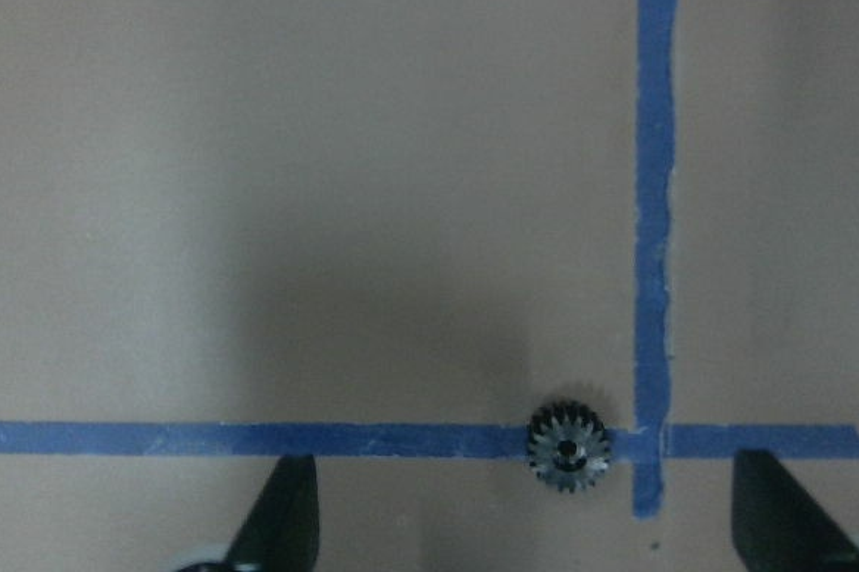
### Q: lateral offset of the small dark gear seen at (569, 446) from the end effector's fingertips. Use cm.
The side-to-side move that centers the gripper on the small dark gear seen at (569, 446) is 1.4 cm right.

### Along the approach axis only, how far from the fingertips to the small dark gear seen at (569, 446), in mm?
Along where the gripper points, the separation between its tips and the small dark gear seen at (569, 446) is 16 mm.

